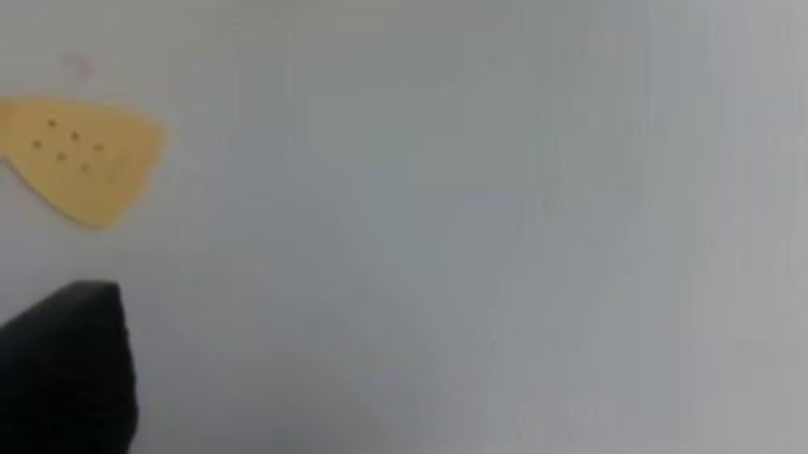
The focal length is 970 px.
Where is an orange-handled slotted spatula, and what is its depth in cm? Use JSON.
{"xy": [87, 156], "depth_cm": 40.8}
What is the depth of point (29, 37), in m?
0.44
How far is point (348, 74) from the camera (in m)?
0.43
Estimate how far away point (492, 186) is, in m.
0.41
